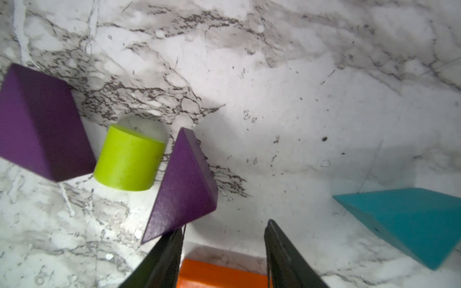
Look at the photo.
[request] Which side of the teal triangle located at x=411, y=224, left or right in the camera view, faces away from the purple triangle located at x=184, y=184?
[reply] right
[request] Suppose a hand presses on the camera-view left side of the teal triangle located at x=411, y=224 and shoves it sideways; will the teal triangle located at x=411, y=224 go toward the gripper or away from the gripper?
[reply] away from the gripper
